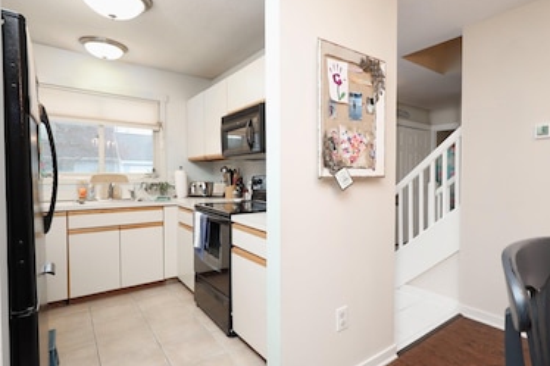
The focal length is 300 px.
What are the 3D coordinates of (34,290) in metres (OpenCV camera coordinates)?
(-0.81, 0.38, 1.21)

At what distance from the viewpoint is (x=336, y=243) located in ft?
5.11

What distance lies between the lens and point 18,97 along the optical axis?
1.09 m

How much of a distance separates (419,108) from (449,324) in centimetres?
411

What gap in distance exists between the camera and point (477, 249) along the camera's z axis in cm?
220

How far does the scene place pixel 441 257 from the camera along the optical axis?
247 cm

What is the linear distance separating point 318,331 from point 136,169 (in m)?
3.00

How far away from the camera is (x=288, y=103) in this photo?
1.39m

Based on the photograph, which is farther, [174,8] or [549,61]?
[174,8]

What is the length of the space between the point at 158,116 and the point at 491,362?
390 centimetres

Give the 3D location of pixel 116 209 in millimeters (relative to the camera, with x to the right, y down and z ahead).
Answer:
(-1411, 258, 3112)

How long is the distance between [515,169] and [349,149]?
142cm

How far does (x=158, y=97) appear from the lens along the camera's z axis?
378cm

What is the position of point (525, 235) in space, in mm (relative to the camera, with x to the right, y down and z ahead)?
(1825, 385, 1907)

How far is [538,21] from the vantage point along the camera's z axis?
5.98ft

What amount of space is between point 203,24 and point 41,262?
2.03 m

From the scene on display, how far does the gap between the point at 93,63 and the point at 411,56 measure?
11.0ft

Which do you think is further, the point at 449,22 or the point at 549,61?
the point at 449,22

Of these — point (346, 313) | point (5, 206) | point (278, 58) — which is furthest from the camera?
point (346, 313)

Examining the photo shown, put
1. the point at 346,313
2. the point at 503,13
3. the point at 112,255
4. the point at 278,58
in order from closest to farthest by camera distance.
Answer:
the point at 278,58 → the point at 346,313 → the point at 503,13 → the point at 112,255

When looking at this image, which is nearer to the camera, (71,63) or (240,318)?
(240,318)

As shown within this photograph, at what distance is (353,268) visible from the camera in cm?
163

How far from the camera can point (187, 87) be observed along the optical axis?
3968mm
